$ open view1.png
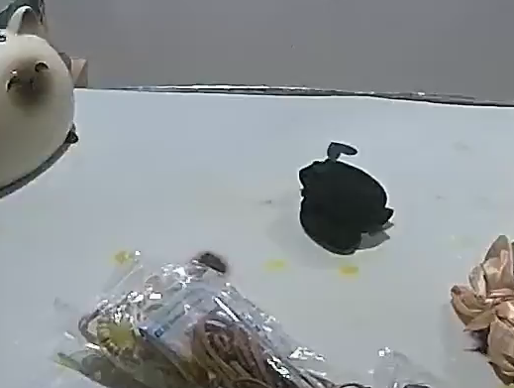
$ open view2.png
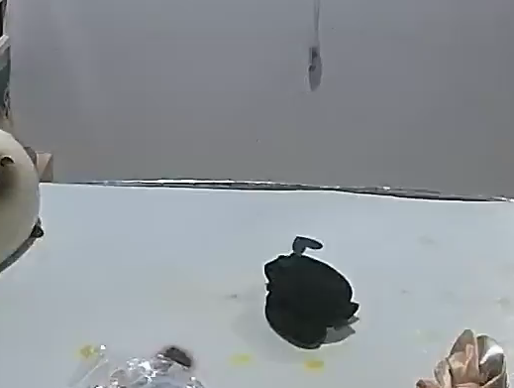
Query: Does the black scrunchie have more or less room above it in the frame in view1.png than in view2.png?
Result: less
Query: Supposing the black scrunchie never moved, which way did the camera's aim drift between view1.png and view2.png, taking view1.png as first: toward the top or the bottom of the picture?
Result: the top
